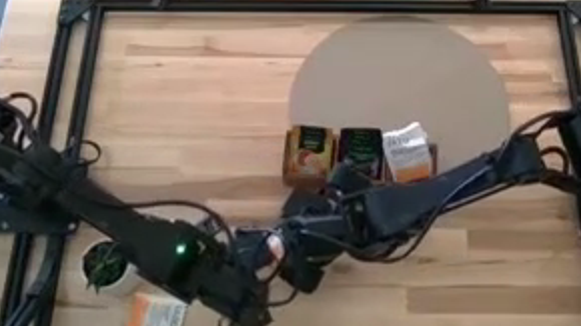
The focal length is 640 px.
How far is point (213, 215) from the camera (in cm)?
93.4
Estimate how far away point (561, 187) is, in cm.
70.5
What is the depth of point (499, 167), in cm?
70.5
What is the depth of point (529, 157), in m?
0.688
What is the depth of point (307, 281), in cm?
90.1
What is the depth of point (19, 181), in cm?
64.9
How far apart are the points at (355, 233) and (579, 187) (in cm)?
26.8
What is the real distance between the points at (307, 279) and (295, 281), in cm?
1.8
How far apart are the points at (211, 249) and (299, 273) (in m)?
0.162
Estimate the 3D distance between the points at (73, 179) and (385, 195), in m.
0.359
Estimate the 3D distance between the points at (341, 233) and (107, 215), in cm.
28.0
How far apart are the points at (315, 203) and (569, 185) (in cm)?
34.3
